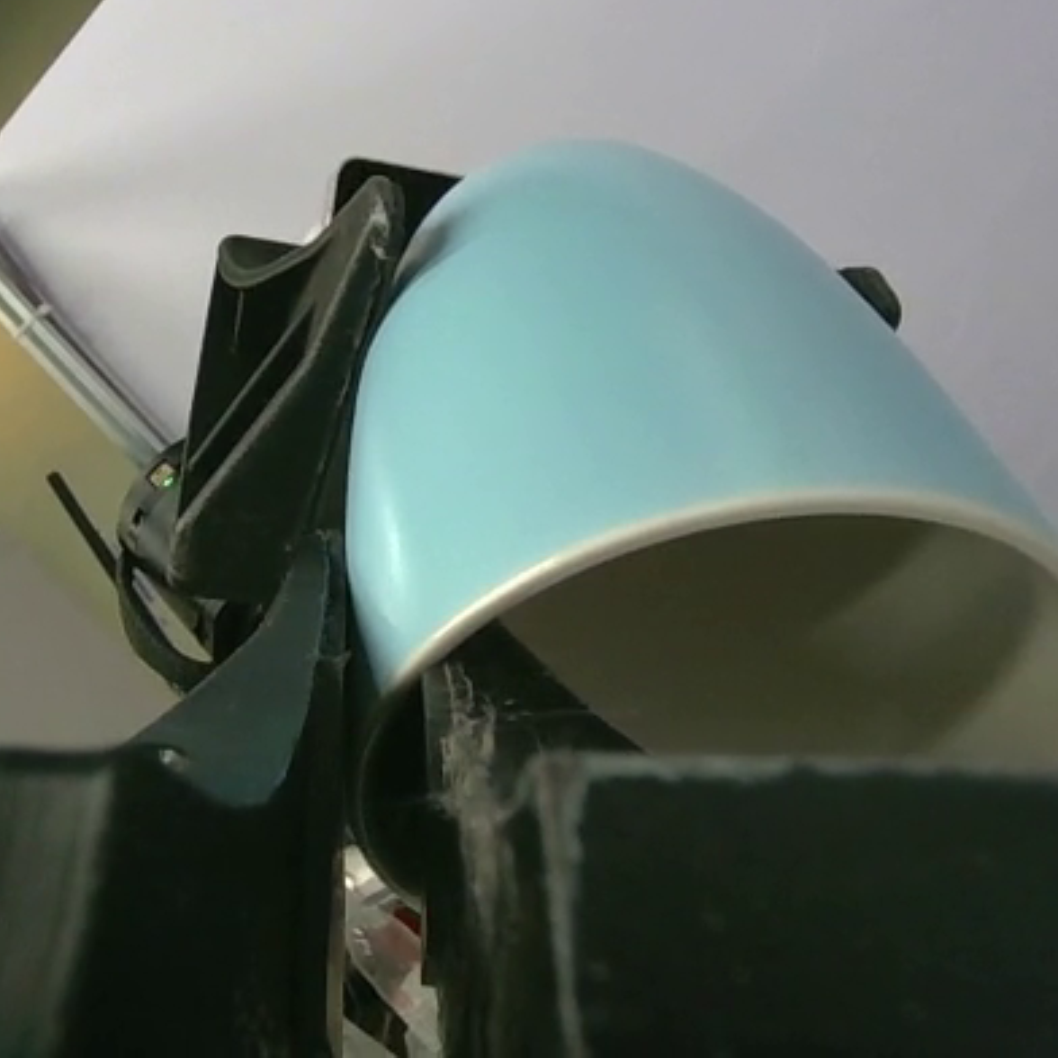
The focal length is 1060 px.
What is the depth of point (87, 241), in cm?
85.8
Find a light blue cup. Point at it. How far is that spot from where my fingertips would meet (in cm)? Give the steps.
Where the fingertips would meet: pixel (393, 555), depth: about 14.9 cm
Light blue cup: pixel (649, 443), depth: about 9.5 cm
Ahead = object depth - fingertip depth = 9.5 - 14.9 = -5.4 cm
Right of the fingertips: about 2.3 cm
Down from the fingertips: about -1.7 cm
Distance = sqrt(ahead^2 + right^2 + down^2) = sqrt((-5.4)^2 + 2.3^2 + (-1.7)^2) = 6.1 cm
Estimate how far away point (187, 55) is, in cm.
77.8
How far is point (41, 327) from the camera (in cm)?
87.4
